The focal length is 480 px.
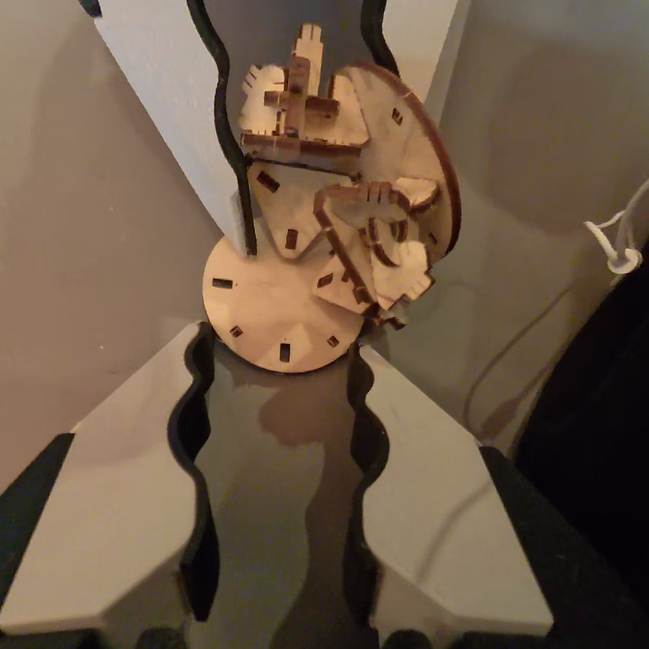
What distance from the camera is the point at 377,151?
0.391 ft

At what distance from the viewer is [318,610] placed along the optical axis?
129 mm

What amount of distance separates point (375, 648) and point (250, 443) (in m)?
0.069

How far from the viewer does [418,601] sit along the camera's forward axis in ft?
0.205

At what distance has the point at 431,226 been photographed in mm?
117

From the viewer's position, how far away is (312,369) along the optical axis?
0.148 m

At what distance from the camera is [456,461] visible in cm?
8.8

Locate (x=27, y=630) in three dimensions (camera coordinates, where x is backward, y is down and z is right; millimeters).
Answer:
(-54, 39, -38)

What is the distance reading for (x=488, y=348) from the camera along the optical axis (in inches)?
6.66

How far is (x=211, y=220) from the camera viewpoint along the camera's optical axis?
0.165m

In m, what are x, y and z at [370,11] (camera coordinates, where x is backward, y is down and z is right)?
(-0.118, -0.068, 0.009)

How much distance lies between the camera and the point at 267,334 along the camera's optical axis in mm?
148

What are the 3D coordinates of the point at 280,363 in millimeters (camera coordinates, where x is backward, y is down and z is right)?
(-146, 13, -14)
